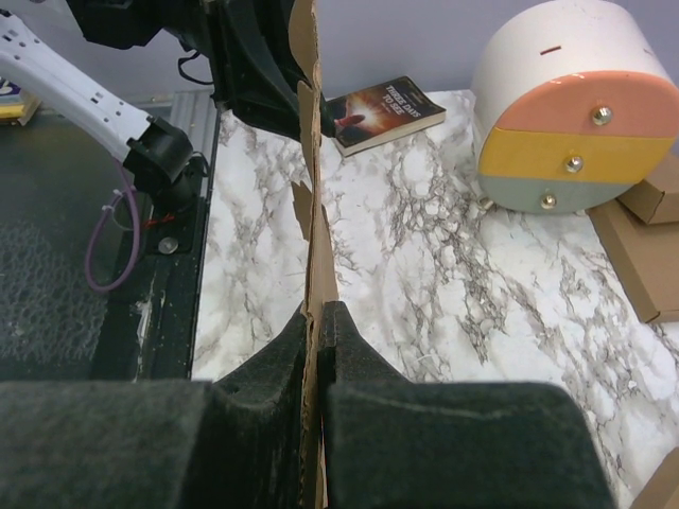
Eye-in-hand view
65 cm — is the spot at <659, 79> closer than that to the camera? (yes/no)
yes
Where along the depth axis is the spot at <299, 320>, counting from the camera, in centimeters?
11.9 cm, roughly.
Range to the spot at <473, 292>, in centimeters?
Looks like 59.3 cm.
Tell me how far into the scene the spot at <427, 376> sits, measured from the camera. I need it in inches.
Roughly 20.9 in.
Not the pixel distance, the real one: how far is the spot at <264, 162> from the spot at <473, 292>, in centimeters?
That's roughly 41.4 cm.
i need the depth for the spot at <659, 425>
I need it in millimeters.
Around 495 mm.
